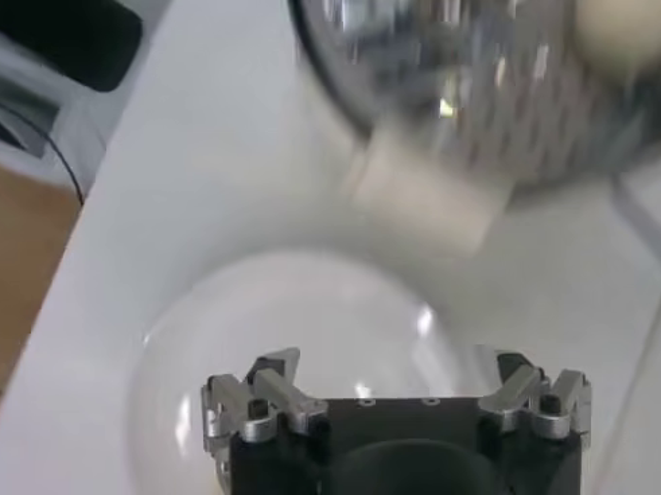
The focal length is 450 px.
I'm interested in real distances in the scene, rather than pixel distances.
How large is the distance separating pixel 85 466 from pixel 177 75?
36.3 centimetres

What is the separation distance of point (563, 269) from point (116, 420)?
452mm

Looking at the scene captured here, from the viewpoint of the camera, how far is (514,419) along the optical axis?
14.4cm

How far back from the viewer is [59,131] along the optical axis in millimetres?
911

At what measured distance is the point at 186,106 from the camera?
1.386ft

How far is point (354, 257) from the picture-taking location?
0.420 metres

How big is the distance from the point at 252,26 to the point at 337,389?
0.350 m

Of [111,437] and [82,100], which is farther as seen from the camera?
[82,100]

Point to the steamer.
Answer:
[473, 109]

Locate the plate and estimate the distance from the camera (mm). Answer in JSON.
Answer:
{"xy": [284, 323], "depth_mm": 422}

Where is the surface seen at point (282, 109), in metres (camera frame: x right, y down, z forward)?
(-0.044, -0.129, 0.425)

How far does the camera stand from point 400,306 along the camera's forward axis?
1.381 ft

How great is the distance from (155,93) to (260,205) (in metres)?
0.138

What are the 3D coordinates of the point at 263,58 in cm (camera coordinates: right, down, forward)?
(-6.2, -17.6, 42.4)

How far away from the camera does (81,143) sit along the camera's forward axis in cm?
90.9

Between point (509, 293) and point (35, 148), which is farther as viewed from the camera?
point (35, 148)

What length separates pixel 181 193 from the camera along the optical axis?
0.422 metres

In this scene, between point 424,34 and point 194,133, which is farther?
point 194,133

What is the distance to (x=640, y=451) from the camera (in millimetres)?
431
